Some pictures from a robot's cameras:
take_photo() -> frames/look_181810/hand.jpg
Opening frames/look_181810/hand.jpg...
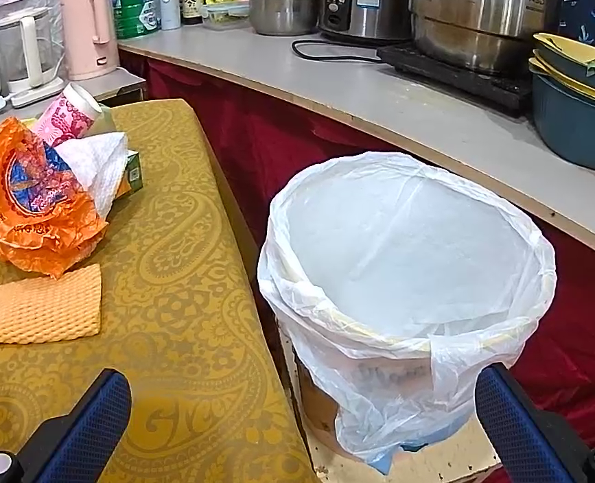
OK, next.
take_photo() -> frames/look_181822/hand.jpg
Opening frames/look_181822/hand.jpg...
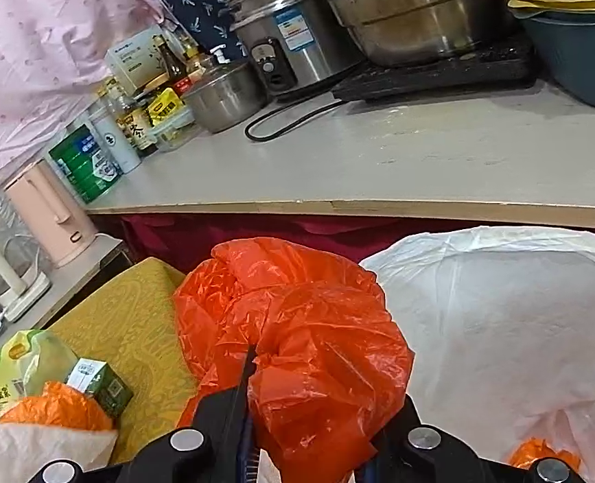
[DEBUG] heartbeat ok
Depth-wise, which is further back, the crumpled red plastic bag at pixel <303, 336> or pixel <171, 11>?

Pixel <171, 11>.

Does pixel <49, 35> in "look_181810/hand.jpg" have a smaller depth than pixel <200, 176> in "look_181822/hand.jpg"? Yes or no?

No.

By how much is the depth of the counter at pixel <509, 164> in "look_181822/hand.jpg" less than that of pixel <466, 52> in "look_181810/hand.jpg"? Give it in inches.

11.5 inches.

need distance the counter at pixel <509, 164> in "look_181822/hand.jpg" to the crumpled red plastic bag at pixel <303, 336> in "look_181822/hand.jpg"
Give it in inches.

11.4 inches.

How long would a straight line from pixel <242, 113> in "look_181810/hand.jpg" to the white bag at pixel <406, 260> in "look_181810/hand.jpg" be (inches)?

20.6 inches.

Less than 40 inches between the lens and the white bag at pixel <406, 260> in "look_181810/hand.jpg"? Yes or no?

Yes.

